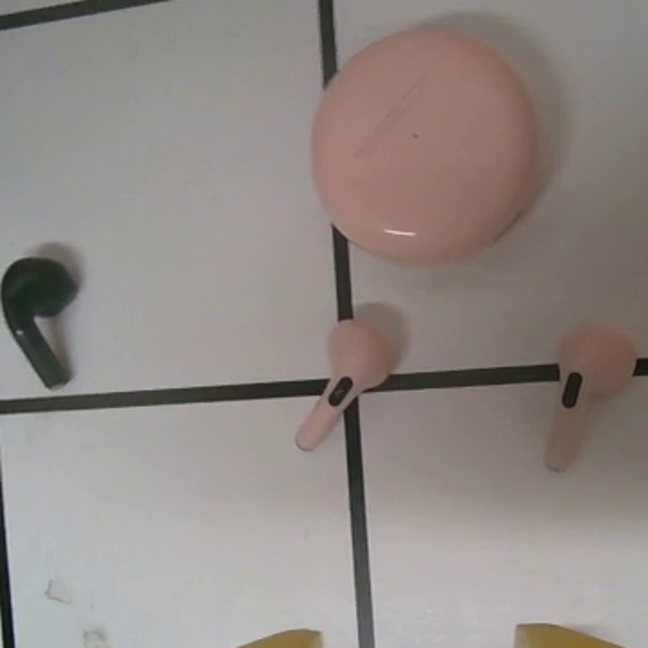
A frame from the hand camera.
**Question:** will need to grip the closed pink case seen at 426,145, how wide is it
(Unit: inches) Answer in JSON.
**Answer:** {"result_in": 2}

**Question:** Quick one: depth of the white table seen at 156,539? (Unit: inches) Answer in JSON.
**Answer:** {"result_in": 7}

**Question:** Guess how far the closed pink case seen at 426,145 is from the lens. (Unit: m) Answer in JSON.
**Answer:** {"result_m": 0.14}

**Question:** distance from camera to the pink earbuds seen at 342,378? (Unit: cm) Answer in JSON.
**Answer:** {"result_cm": 15}

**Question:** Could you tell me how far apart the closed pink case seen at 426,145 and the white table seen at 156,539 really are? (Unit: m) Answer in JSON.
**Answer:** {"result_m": 0.12}

